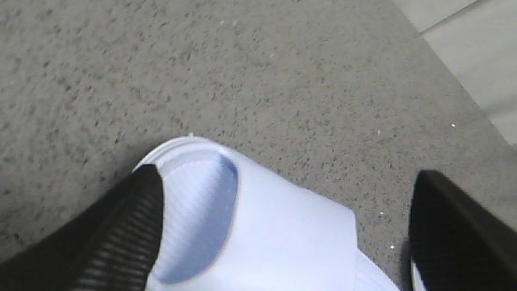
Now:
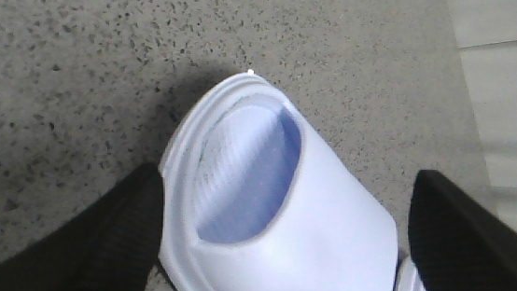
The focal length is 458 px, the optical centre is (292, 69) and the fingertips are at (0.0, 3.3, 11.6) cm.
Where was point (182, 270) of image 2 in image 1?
out of view
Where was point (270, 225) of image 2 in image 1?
[218, 255]
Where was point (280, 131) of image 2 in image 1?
[229, 173]
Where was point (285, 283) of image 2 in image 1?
out of view
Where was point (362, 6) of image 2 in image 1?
[292, 37]
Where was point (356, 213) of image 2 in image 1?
[309, 218]
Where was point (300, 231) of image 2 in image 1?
[251, 251]
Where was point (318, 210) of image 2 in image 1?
[266, 228]
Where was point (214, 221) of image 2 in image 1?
[176, 267]
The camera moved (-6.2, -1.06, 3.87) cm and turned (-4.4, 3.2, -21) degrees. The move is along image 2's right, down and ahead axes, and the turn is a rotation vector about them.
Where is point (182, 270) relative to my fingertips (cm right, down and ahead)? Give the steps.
Match in image 1: out of view, so can't triangulate
Estimated depth ≈ 17.0 cm
Right of the camera = (x - centre x) · depth / focal length = (182 - 292) · 17.0 / 458 = -4.1 cm
Down from the camera = (y - centre y) · depth / focal length = (270 - 69) · 17.0 / 458 = 7.5 cm
From the fingertips = (right, down, depth) - fingertips = (-4.1, 7.5, 17.0) - (0.0, 3.3, 11.6) = (-4.1, 4.2, 5.4) cm
Would closing now pinch that exact spot? no
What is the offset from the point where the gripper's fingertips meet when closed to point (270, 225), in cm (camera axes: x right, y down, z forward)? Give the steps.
Match in image 1: (218, 255)
Lens distortion: small
Without the rotation = (218, 255) rotated by (4.4, -3.2, 21) degrees = (139, 176)
Disparity in x = 139 - 270 = -131 px
Pixels from centre = 139 - 292 = -153 px
Depth = (focal length · move right - pixels from centre · move ahead) / disparity = (458 · (-6.2) - (-153) · 3.87) / (-131) = (-2839.6 - (-592.11)) / (-131) = -2247.49 / (-131) = 17.2 cm
Right of the camera = (x - centre x) · depth / focal length = (270 - 292) · 17.2 / 458 = -0.8 cm
Down from the camera = (y - centre y) · depth / focal length = (225 - 69) · 17.2 / 458 = 5.9 cm
From the fingertips = (right, down, depth) - fingertips = (-0.8, 5.9, 17.2) - (0.0, 3.3, 11.6) = (-0.8, 2.6, 5.6) cm
Would closing now pinch that exact spot? no
